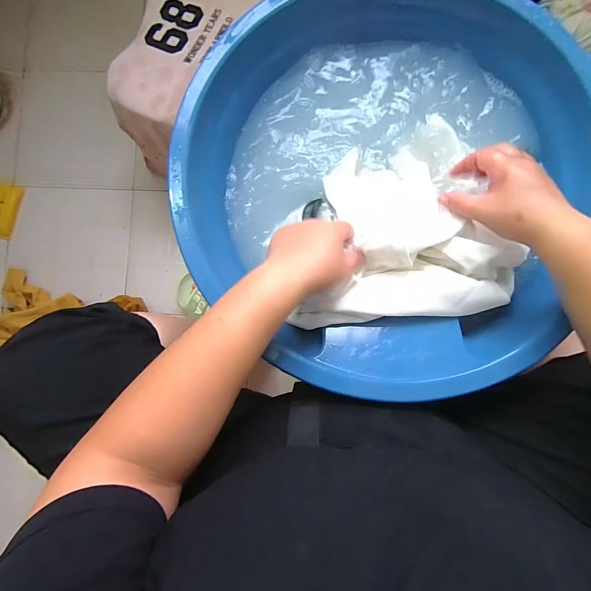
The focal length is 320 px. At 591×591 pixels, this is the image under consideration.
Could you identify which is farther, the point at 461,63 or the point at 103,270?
the point at 103,270

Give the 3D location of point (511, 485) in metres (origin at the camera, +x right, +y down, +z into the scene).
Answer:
(0.165, 0.145, 0.248)

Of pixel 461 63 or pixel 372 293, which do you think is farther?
pixel 461 63

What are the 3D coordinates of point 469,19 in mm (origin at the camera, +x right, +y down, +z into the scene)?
(212, -336, 409)

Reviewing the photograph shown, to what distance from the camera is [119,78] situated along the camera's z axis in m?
0.56

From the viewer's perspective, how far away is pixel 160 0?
1.965ft

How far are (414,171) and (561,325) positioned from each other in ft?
0.80

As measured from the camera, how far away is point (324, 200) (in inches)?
16.61

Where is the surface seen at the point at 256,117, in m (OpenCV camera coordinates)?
(-0.053, -0.238, 0.438)

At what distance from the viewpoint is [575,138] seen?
38.9 centimetres

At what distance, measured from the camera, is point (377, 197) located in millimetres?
422

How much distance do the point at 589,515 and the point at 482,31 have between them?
1.797ft

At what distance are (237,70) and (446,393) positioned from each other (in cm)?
45.4

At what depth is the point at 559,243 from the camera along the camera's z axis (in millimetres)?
288

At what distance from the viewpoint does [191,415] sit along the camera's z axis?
247 millimetres

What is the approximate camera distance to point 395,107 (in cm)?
43.5

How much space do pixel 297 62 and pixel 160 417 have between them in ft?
1.51

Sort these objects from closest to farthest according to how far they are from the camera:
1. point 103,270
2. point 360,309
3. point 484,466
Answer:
point 484,466 < point 360,309 < point 103,270

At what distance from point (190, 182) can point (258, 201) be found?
0.312 feet

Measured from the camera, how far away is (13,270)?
746 mm

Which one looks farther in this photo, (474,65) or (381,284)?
(474,65)

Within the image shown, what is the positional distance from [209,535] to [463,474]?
19.9cm

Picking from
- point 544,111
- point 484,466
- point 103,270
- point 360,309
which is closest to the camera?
point 484,466
